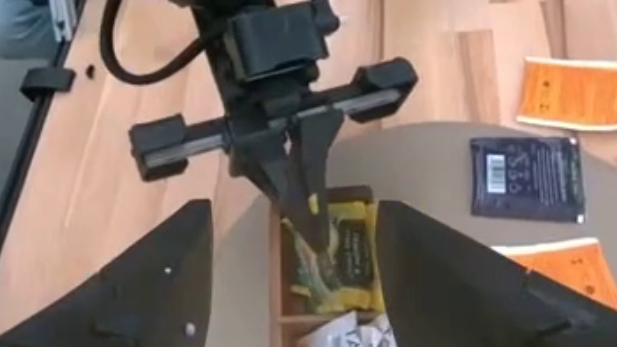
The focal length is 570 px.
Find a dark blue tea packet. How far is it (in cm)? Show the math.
Location: (527, 187)
Edge pixels: (475, 180), (582, 180)
Apparent size = 582 - 475 = 107 px
Actual size ≈ 7.4 cm
Distance from the camera = focal length × actual size / apparent size = 570 × 7.4 / 107 = 39.4 cm
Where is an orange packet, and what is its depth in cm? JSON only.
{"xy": [579, 94], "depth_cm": 44.2}
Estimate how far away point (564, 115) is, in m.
0.437
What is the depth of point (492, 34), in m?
0.495
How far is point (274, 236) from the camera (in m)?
0.396
